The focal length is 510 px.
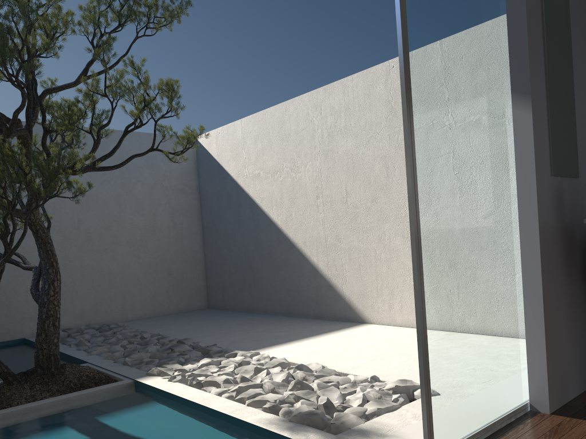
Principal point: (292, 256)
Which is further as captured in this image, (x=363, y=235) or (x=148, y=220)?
(x=148, y=220)

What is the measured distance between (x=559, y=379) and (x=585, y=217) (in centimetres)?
97

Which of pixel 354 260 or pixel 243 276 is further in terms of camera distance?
pixel 243 276

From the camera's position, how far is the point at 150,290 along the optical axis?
752 centimetres

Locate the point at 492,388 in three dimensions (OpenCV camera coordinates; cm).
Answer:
(95, 63, 242)

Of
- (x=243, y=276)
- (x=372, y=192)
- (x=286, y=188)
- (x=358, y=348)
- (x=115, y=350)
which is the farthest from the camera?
(x=243, y=276)

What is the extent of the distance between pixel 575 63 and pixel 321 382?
8.03ft

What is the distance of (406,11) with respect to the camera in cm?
205

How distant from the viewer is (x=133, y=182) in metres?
7.39

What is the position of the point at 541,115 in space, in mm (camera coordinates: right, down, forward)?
(1273, -720, 2591)

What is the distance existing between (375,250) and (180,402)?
114 inches

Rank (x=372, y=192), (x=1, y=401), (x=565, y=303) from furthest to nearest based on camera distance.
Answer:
(x=372, y=192)
(x=1, y=401)
(x=565, y=303)

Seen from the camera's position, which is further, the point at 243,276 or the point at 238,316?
the point at 243,276

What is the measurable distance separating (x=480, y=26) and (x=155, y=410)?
287 centimetres

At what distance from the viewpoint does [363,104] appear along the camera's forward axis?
215 inches

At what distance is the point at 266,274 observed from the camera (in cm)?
696

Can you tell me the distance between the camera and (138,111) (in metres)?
3.42

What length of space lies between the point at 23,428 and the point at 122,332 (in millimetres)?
3053

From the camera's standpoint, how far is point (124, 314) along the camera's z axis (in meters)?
7.26

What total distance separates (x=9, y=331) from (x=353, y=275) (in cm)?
430

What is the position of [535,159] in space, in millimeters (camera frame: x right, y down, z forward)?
(1211, -482, 2530)

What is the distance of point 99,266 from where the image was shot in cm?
704

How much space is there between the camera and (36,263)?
21.4ft
